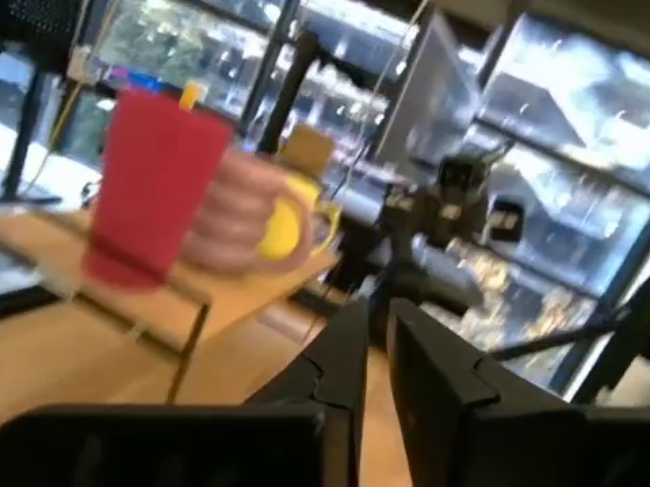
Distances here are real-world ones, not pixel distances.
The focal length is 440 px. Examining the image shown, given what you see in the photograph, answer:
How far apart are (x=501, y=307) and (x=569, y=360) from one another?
264.9 centimetres

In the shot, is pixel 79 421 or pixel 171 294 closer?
pixel 79 421

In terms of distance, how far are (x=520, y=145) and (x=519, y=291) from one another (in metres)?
1.093

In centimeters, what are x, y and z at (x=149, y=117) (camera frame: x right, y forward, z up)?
(-11.1, 27.9, 8.0)

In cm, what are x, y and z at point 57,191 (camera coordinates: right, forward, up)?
(-184.6, 304.6, 35.9)

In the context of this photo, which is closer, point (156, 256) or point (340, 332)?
point (340, 332)

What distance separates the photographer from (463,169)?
2.009ft

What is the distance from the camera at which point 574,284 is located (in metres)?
3.213

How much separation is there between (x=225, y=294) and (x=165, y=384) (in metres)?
0.173

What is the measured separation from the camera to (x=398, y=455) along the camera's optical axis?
1.759 ft

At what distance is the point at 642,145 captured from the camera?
116.16 inches

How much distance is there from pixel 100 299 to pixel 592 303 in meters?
3.659

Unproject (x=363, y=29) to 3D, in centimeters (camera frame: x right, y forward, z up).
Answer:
(27.0, 303.9, 149.0)

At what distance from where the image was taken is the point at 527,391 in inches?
2.55

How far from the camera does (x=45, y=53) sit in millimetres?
2155

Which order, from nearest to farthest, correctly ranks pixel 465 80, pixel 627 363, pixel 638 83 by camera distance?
pixel 627 363 → pixel 465 80 → pixel 638 83

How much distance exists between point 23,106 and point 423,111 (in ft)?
9.634

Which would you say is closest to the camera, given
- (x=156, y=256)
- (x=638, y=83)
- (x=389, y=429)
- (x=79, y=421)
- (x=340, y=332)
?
(x=79, y=421)

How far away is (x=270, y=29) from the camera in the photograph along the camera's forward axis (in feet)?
10.233

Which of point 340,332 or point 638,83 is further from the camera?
point 638,83

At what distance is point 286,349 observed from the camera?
0.681 m

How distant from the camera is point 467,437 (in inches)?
2.48

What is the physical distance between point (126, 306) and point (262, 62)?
10.411 feet
